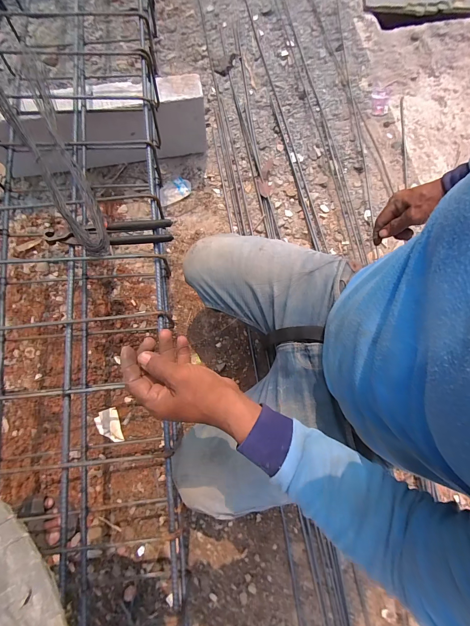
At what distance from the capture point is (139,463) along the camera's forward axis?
0.688m

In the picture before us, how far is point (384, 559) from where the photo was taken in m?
0.241

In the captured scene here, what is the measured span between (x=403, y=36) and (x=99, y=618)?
1889 mm

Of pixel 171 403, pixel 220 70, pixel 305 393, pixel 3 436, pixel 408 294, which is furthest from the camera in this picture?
pixel 220 70

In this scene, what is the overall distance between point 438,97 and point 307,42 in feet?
1.603

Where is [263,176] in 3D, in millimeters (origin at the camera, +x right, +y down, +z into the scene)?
(88, -417, 887)

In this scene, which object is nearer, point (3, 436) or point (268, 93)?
point (3, 436)

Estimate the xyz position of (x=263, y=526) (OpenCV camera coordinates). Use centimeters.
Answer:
(6.6, 49.3, 67.2)

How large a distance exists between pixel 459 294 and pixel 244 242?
16.13 inches

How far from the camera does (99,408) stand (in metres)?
0.712

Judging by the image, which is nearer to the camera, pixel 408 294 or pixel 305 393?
pixel 408 294

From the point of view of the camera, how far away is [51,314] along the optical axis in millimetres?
780

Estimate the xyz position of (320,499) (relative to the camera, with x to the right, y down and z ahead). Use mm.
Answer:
(81, 178, 277)

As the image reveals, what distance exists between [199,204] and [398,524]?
0.841 meters

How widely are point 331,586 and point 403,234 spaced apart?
2.471 ft

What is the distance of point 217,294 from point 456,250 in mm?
413

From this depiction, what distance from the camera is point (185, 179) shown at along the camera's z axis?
0.898m

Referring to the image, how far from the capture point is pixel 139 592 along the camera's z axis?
62.0 centimetres

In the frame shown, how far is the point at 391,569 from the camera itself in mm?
236

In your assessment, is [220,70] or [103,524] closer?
[103,524]

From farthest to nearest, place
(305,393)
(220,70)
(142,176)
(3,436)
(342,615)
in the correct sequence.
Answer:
(220,70) > (142,176) > (3,436) > (342,615) > (305,393)

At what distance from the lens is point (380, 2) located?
1043mm

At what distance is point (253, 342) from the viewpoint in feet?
2.589
